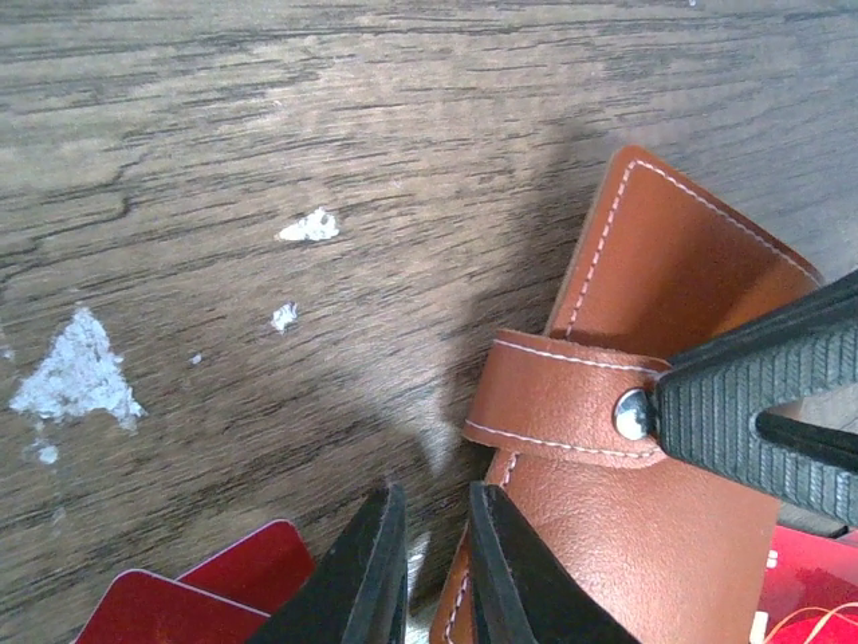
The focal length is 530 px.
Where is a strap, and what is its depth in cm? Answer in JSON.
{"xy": [550, 392], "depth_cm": 9.4}
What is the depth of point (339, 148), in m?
0.094
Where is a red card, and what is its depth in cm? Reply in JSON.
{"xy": [263, 569], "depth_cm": 8.8}
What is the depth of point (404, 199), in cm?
9.9
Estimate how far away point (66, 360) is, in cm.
7.6
